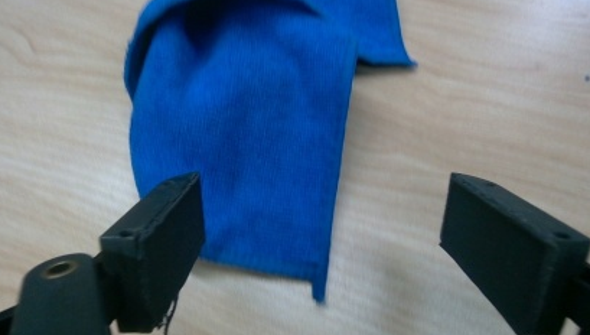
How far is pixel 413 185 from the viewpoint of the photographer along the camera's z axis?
0.144 m

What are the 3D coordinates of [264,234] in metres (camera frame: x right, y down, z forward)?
(-0.012, 0.027, 0.128)

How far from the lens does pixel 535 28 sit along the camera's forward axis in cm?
20.0

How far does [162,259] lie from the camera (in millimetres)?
67

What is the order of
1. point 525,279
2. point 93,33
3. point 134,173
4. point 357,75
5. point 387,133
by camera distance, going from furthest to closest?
1. point 93,33
2. point 357,75
3. point 387,133
4. point 134,173
5. point 525,279

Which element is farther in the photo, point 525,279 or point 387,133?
point 387,133

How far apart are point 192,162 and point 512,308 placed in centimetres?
11.4

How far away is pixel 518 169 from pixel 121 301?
167 millimetres

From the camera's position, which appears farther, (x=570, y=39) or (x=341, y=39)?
(x=570, y=39)

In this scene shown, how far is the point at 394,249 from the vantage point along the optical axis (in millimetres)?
130

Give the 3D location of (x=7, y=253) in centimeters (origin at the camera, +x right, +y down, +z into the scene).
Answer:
(-12.1, 3.6, 13.1)

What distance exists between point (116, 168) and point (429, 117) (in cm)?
16.0

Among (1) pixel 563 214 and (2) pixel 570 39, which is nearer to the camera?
(1) pixel 563 214

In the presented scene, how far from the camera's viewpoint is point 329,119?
0.455 ft

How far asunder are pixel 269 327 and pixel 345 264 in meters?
0.038

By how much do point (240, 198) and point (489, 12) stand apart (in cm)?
20.8

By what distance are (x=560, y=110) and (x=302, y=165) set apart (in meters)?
0.144

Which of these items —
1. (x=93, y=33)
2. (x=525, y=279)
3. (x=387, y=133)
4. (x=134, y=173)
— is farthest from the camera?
(x=93, y=33)

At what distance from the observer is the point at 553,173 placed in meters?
0.146

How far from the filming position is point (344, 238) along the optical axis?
132mm

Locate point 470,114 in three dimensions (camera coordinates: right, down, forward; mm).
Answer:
(93, -28, 165)

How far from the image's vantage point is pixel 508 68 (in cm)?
18.2

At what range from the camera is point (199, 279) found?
0.125 m
